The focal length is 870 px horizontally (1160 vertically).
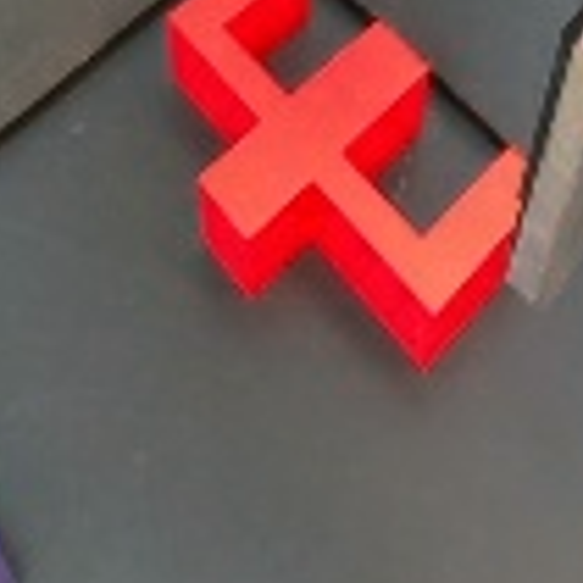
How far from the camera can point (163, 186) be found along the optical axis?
36.8cm

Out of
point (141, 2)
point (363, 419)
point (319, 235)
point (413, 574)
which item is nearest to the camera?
point (413, 574)

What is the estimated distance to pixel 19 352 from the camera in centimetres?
33.3

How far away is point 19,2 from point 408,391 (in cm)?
20.5

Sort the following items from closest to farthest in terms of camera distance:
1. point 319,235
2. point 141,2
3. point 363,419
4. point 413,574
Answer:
1. point 413,574
2. point 363,419
3. point 319,235
4. point 141,2

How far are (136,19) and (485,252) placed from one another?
19.1 cm

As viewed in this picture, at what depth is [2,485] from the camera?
311 millimetres

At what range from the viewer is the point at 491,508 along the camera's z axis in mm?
309

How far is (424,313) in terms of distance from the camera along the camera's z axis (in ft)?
1.025

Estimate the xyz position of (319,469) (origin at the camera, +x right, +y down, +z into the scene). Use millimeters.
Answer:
(10, 47, 315)

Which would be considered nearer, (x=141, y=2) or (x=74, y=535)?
(x=74, y=535)

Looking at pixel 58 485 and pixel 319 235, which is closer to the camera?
pixel 58 485

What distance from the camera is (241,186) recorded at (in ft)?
1.084

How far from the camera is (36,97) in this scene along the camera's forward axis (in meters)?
0.377

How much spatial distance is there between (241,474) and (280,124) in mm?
104

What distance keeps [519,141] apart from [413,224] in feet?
0.185

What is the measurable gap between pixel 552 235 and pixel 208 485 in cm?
20.2

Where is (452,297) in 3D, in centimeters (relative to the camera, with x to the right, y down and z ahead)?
(5.8, 0.1, 31.3)

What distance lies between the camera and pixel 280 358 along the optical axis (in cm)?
33.4

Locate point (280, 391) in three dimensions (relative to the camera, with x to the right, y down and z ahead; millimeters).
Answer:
(-4, 28, 328)

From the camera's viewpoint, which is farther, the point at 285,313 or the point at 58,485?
the point at 285,313

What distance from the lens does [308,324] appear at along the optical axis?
34.0 centimetres

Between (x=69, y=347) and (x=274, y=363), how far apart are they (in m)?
0.079
